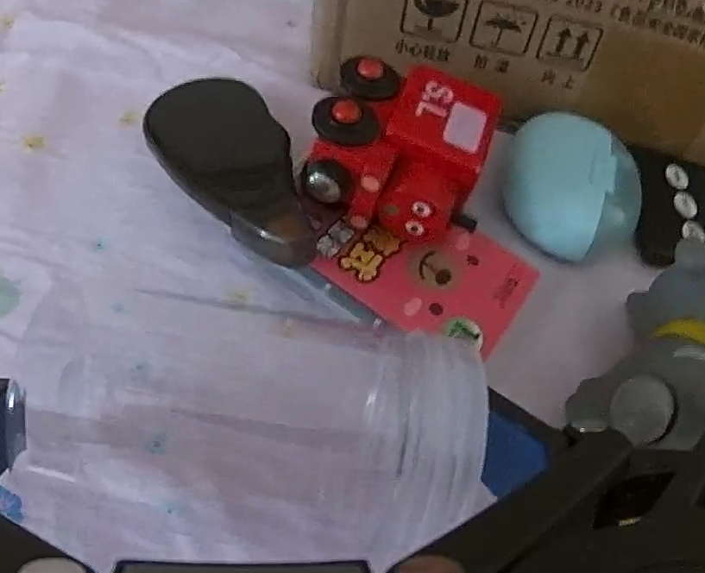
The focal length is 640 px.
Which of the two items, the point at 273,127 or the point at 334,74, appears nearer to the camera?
the point at 273,127

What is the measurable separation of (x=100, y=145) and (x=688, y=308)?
0.188 meters

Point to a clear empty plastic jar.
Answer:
(299, 414)

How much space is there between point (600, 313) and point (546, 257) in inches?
1.00

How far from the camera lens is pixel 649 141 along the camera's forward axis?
22.7 centimetres

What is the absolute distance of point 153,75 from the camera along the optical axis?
21.7 cm

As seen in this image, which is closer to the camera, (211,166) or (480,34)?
(211,166)

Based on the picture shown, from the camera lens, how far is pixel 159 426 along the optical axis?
0.418 feet

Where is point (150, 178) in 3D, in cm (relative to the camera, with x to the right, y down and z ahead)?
(-6.4, -3.4, 19.4)

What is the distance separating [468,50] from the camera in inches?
8.06

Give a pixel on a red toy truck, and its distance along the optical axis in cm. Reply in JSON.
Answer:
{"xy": [399, 154], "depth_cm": 17.1}

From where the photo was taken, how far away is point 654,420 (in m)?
0.142

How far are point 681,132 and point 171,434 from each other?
0.209 meters

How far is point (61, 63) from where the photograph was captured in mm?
213

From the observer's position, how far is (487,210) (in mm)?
209

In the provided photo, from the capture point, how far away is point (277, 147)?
179 mm

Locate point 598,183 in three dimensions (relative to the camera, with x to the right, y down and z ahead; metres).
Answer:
(0.081, -0.031, 0.196)

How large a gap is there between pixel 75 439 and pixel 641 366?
13.4 cm

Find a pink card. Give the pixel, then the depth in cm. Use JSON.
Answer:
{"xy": [447, 276], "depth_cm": 18.1}
